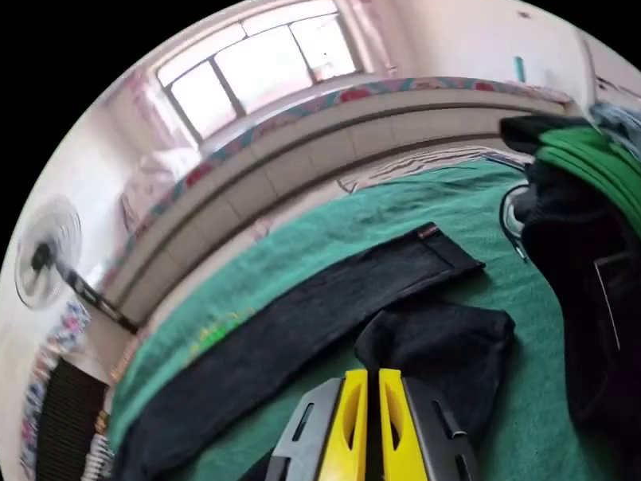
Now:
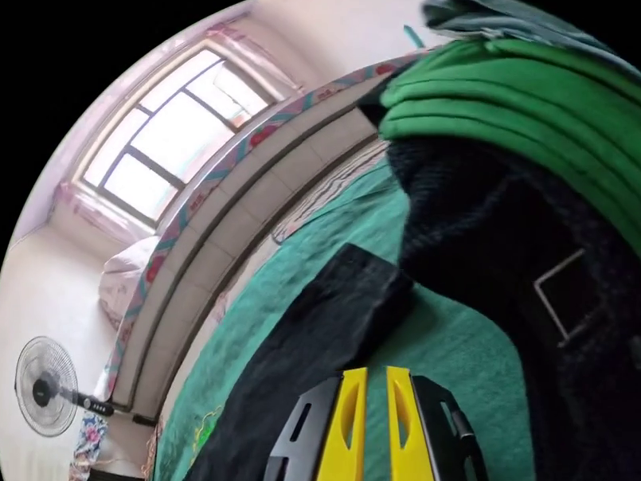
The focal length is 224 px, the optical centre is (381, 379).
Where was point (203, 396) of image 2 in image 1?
[225, 298]
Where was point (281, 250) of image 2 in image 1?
[354, 195]
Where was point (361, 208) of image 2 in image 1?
[444, 190]
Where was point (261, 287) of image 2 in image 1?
[329, 216]
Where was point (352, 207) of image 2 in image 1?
[436, 186]
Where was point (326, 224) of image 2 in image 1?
[409, 191]
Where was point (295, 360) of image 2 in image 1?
[367, 277]
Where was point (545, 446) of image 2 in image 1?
[575, 377]
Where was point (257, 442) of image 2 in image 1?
[300, 340]
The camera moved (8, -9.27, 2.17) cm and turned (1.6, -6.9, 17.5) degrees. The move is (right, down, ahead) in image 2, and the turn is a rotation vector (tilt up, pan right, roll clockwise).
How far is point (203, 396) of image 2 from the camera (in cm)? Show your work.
Same point in image 1: (225, 298)
Lens distortion: too large to triangulate
Depth by eye ≈ 39.7 cm
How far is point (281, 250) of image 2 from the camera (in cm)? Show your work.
Same point in image 1: (354, 195)
Lens distortion: too large to triangulate
Depth by eye ≈ 37.9 cm
